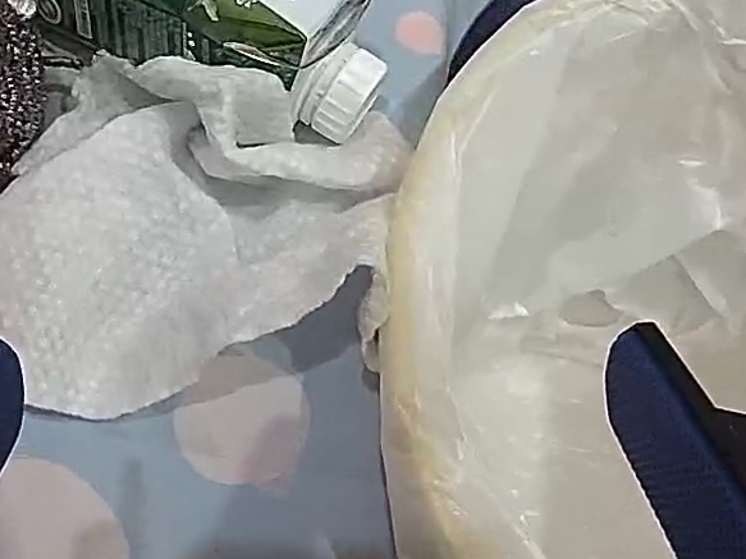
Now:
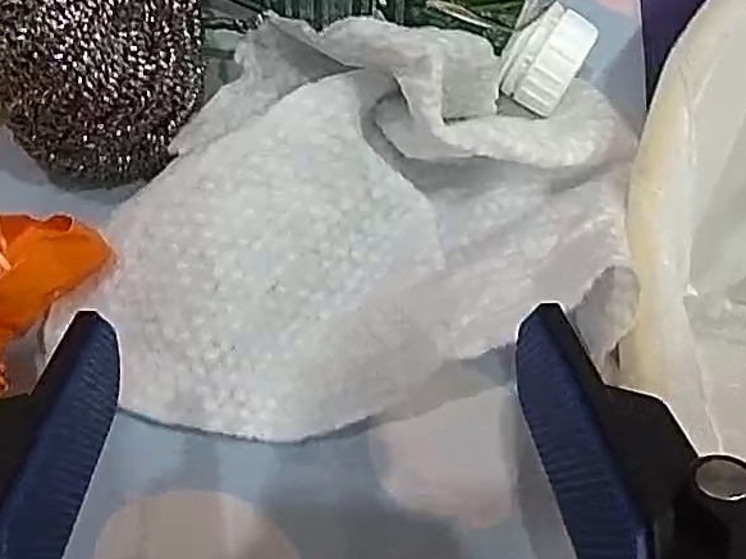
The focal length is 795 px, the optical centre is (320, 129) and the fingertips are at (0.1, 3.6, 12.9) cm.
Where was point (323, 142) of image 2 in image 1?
[136, 162]
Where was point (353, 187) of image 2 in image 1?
[162, 201]
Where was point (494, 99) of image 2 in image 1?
[291, 127]
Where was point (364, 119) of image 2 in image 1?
[175, 144]
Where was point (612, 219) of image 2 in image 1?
[372, 227]
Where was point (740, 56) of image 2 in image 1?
[520, 90]
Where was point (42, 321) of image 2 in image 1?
out of view
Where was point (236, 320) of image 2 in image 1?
[63, 312]
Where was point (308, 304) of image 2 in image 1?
[124, 301]
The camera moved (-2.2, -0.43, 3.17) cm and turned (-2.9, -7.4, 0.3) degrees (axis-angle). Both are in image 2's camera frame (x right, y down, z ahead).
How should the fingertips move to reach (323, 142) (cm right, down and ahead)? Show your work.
Match in image 1: (136, 162)
Lens distortion: small
With the camera's turn undone = (136, 162) rotated by (2.9, 7.4, -0.3) degrees = (242, 122)
Shift in x = 242 - 323 = -81 px
Pixels from centre = 242 - 320 = -78 px
Depth = (focal length × move right - pixels from centre × move ahead) / shift = (795 × (-2.2) - (-78) × 3.17) / (-81) = (-1749 - (-247.26)) / (-81) = -1501.74 / (-81) = 18.5 cm
Right of the camera = (x - centre x) × depth / focal length = (323 - 320) × 18.5 / 795 = 0.1 cm
Down from the camera = (y - centre y) × depth / focal length = (142 - 129) × 18.5 / 795 = 0.3 cm
From the fingertips = (right, down, depth) - fingertips = (0.1, 0.3, 18.5) - (0.1, 3.6, 12.9) = (0.0, -3.3, 5.6) cm
Between the fingers? no
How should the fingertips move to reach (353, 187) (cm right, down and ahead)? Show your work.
Match in image 1: (162, 201)
Lens distortion: small
With the camera's turn undone = (162, 201) rotated by (2.9, 7.4, -0.3) degrees = (267, 160)
Shift in x = 267 - 353 = -86 px
Pixels from centre = 267 - 320 = -53 px
Depth = (focal length × move right - pixels from centre × move ahead) / shift = (795 × (-2.2) - (-53) × 3.17) / (-86) = (-1749 - (-168.01)) / (-86) = -1580.99 / (-86) = 18.4 cm
Right of the camera = (x - centre x) × depth / focal length = (353 - 320) × 18.4 / 795 = 0.8 cm
Down from the camera = (y - centre y) × depth / focal length = (187 - 129) × 18.4 / 795 = 1.3 cm
From the fingertips = (right, down, depth) - fingertips = (0.8, 1.3, 18.4) - (0.1, 3.6, 12.9) = (0.7, -2.3, 5.5) cm
Between the fingers? no
